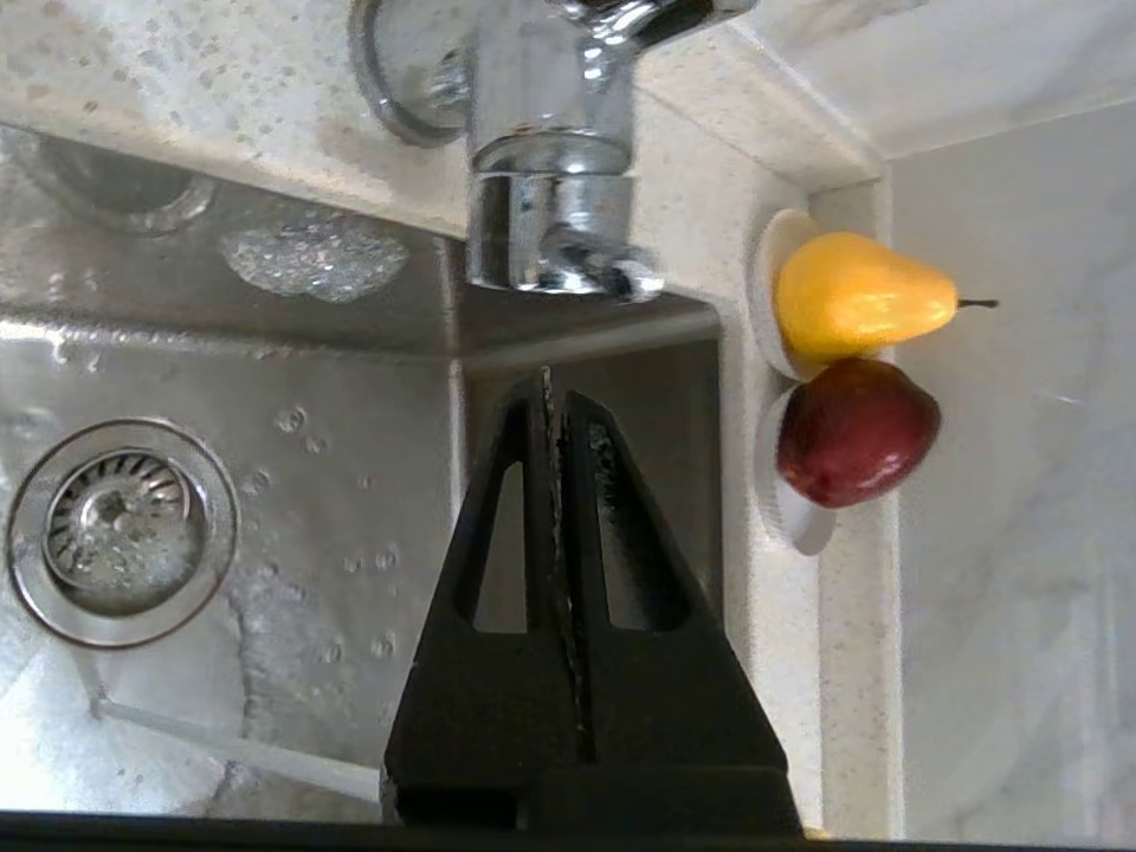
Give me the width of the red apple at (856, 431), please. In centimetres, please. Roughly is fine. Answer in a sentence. I'd put it at 8 cm.
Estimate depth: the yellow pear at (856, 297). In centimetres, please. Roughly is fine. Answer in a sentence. That's 45 cm.
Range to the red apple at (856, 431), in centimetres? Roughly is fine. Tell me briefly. Looks like 43 cm.
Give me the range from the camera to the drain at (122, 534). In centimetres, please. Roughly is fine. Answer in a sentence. I'd estimate 41 cm.
